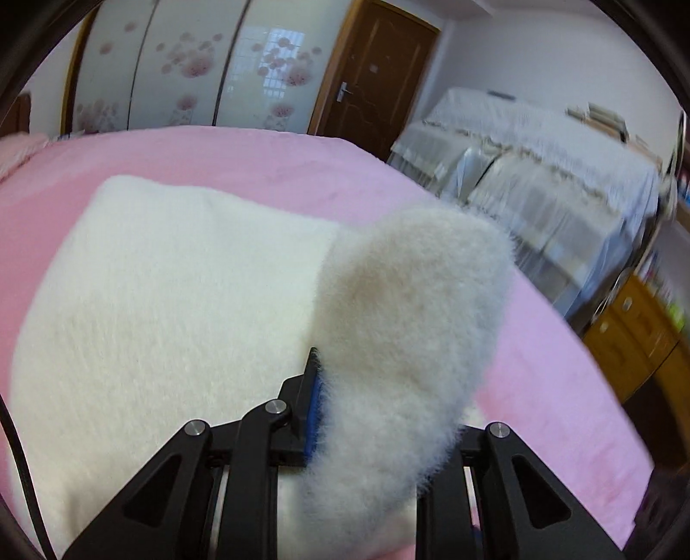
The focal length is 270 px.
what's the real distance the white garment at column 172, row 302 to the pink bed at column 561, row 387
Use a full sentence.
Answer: Measured in 3D, the distance from the white garment at column 172, row 302 to the pink bed at column 561, row 387 is 0.392 metres.
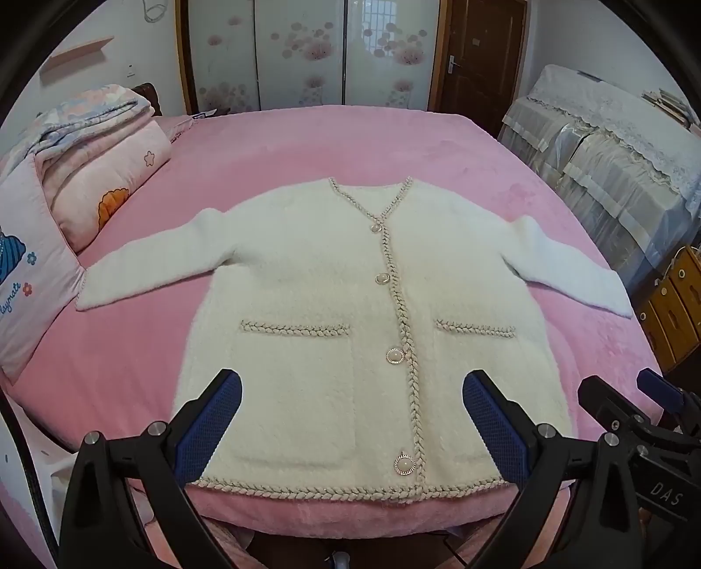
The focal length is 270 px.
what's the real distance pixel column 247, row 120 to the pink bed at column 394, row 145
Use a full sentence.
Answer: Measured in 3D, the distance from pixel column 247, row 120 to the pink bed at column 394, row 145 is 0.856 metres.
